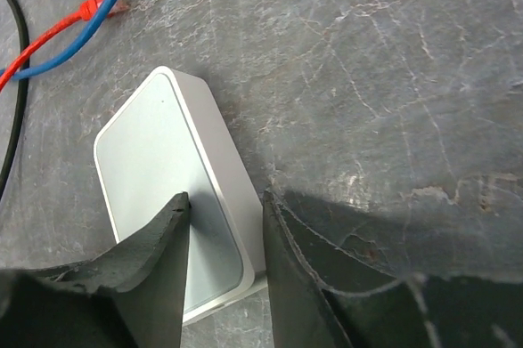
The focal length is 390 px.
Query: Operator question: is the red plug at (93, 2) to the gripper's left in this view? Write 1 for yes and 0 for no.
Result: 1
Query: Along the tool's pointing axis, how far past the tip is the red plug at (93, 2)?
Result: That'd be 5.3 inches.
